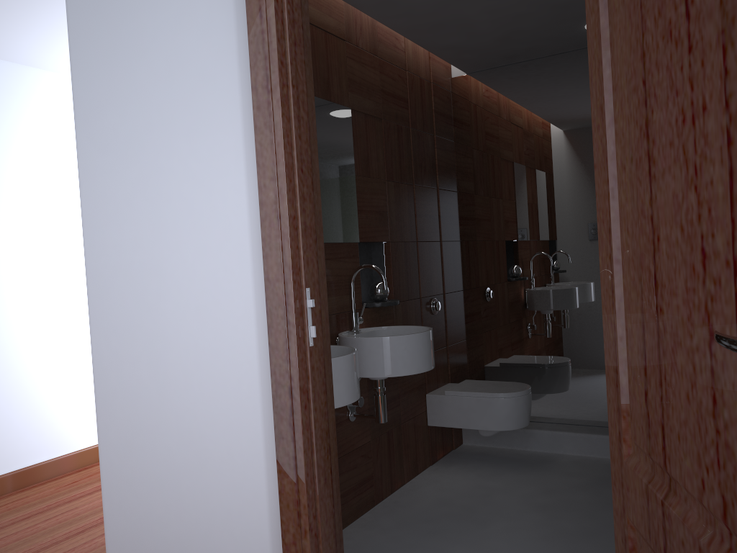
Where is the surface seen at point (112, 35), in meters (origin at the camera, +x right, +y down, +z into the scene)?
(-0.72, -0.68, 1.80)

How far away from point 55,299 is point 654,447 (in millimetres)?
3800

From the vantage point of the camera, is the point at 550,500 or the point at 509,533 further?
the point at 550,500

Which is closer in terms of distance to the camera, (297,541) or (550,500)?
(297,541)

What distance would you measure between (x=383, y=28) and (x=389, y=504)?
7.94 feet

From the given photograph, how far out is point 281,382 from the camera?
58.7 inches

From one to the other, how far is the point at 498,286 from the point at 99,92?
2.74 metres

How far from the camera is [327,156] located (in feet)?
9.29

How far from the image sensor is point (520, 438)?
3807 millimetres

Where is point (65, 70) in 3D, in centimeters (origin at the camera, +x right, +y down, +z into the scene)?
(-187, -127, 394)

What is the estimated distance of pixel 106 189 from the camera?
1.85 meters

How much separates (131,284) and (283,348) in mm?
599

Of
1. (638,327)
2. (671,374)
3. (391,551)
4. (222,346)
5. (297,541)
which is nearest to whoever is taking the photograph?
(671,374)

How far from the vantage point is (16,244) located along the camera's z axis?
3.72 m

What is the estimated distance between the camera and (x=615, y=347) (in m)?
1.05

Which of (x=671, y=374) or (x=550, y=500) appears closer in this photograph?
(x=671, y=374)

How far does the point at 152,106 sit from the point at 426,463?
2.54 meters

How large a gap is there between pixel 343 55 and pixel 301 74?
5.21 feet

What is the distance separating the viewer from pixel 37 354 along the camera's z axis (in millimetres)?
3791

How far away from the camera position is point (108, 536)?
1928 mm

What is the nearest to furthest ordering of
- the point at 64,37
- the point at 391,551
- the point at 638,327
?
the point at 638,327 → the point at 391,551 → the point at 64,37

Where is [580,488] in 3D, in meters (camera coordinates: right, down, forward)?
(1.04, 1.04, 3.13)

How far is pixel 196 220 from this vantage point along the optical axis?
65.9 inches
